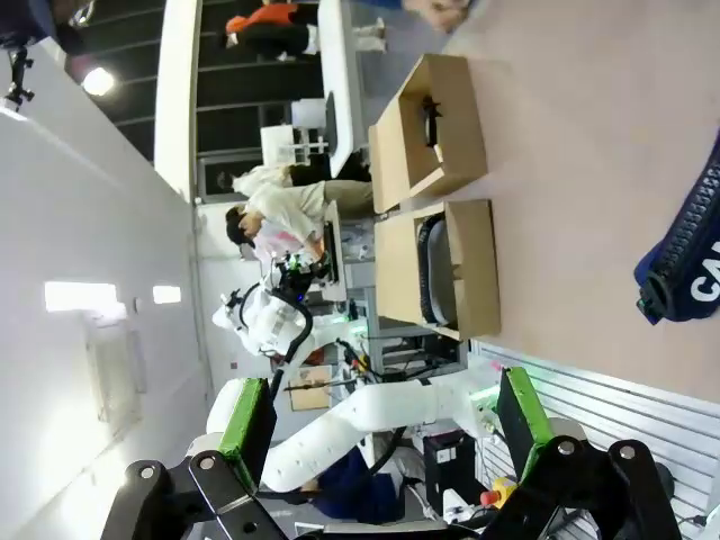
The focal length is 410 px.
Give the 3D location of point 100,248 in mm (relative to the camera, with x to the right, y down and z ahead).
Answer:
(-2021, -231, 2765)

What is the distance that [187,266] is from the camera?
5.277 m

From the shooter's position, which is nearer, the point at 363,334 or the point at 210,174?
the point at 363,334

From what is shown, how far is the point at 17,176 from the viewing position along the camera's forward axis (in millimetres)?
1680

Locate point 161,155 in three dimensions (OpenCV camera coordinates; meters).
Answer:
(-3.009, -1.849, 5.562)

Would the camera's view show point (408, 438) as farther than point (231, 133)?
No

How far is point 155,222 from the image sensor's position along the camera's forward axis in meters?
4.204

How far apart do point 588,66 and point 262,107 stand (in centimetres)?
651.6

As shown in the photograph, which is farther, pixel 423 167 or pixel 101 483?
pixel 101 483

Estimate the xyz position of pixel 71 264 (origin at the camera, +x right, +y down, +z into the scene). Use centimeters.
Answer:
(-191.9, -8.5, 226.8)

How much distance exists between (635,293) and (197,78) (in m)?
7.070

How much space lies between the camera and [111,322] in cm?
275.3

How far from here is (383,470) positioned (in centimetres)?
259.7

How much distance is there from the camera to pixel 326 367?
10.562 feet

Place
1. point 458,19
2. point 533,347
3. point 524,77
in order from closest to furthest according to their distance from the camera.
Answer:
point 524,77 → point 533,347 → point 458,19

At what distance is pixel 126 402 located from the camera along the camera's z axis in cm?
269.1

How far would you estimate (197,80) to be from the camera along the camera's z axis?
5892 millimetres

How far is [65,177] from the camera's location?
2280 millimetres

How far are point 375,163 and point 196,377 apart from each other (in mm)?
4444

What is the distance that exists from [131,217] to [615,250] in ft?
13.034

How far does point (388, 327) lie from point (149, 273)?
2680mm

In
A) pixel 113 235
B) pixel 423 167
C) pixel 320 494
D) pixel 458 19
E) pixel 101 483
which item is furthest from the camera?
pixel 113 235

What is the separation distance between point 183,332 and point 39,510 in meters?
3.358
